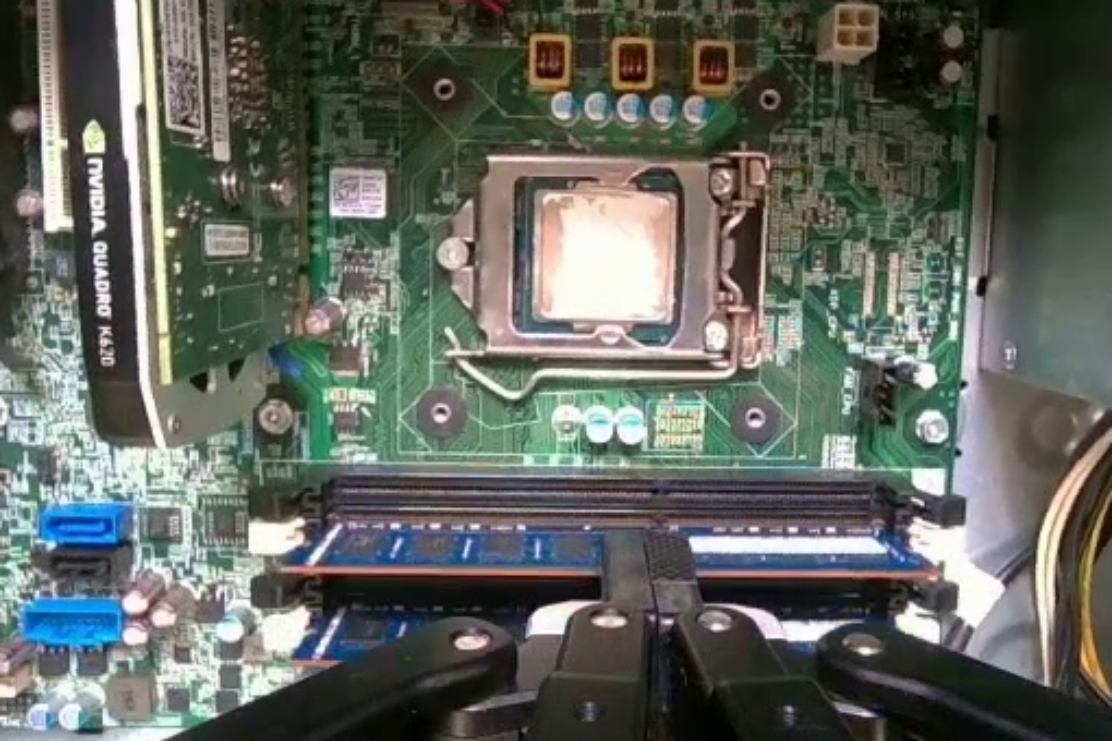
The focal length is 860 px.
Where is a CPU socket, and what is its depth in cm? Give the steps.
Pixel: (613, 260)
Endpoints: (452, 277), (764, 274)
Apparent size = √((764 - 452)² + (277 - 274)²) = 312 px
True size ≈ 7.3 cm
Depth = focal length × true size / apparent size = 860 × 7.3 / 312 = 20.1 cm
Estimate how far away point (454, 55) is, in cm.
19.7
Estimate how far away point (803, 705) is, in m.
0.095
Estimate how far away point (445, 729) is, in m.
0.105
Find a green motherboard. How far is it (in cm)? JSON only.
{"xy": [557, 129], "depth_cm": 19.9}
